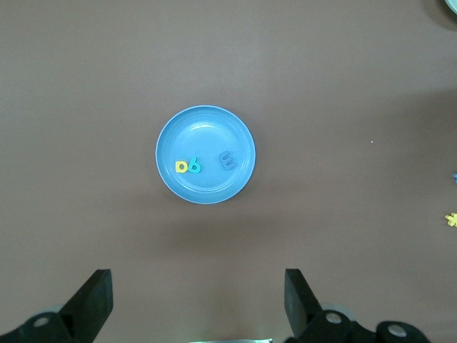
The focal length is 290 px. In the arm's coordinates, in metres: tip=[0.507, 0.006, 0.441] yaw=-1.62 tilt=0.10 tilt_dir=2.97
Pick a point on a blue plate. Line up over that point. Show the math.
Blue plate: at (204, 151)
Going straight down, the gripper lands at: (215, 154)
Gap right in the image ≈ -0.022 m
Gap up in the image ≈ 0.006 m
Image right, in the arm's axes = (cos(yaw), sin(yaw)) = (cos(-1.62), sin(-1.62)) = (-0.049, -0.999)
Image up, in the arm's axes = (-sin(yaw), cos(yaw)) = (0.999, -0.049)
Move = gap right × image right + gap up × image up = -0.022 × (-0.049, -0.999) + 0.006 × (0.999, -0.049) = (0.007, 0.022) m
New position = tip + move = (0.507, 0.006) + (0.007, 0.022) = (0.514, 0.028) m
Length of the move = √(0.007² + 0.022²) = 0.023 m
Lined up to begin with (within 0.02 m)? 0.023 ≥ 0.02, so no
